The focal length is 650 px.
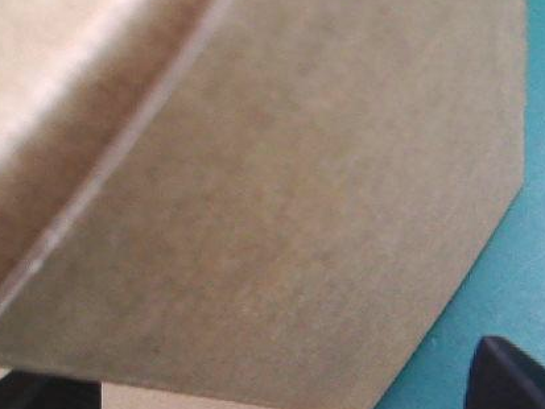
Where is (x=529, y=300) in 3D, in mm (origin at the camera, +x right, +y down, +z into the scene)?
(87, 32, 221)

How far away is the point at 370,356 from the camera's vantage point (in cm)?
17.7

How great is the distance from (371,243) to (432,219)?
0.086ft

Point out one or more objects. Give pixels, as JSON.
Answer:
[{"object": "end panel", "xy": [290, 186]}]

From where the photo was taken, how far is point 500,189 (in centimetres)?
18.0

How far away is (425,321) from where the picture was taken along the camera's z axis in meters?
0.208

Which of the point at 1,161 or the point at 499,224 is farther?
the point at 499,224

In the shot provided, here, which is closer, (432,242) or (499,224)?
(432,242)

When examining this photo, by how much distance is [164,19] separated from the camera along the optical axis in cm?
6.3

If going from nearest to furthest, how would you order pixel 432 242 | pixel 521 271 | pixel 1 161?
pixel 1 161
pixel 432 242
pixel 521 271

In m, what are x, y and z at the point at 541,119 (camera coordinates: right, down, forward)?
(0.096, -0.030, 0.233)

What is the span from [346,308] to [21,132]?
0.300 feet

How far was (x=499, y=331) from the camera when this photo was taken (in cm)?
22.3

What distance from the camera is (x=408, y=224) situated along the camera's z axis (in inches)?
5.43

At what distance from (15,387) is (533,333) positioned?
0.578 ft

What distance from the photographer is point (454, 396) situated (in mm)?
223

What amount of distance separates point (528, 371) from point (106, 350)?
0.214 feet

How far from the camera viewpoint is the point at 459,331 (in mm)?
227
